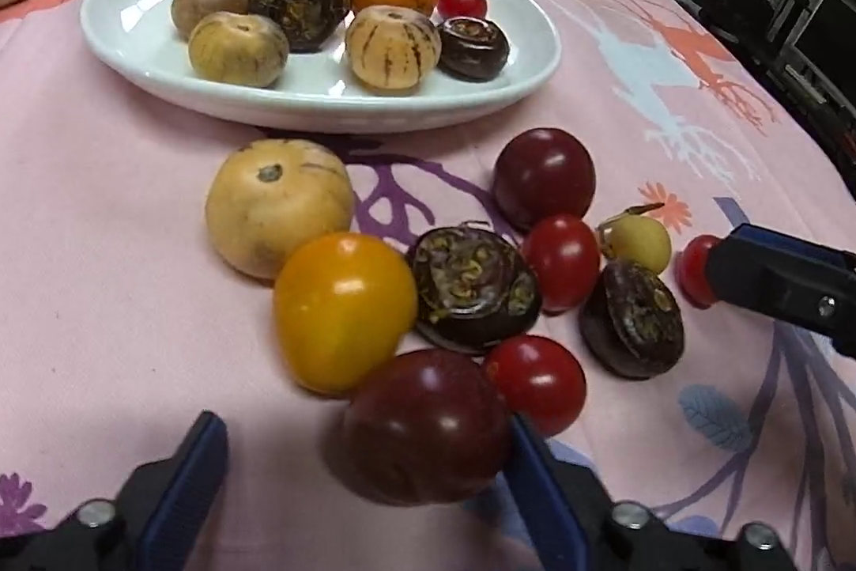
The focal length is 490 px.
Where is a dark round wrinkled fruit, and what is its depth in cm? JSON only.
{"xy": [478, 290], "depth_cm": 13.7}
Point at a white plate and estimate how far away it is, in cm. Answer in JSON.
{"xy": [126, 26], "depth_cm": 20.7}
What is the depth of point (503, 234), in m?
0.18
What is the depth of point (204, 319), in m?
0.14
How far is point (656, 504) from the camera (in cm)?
12.7
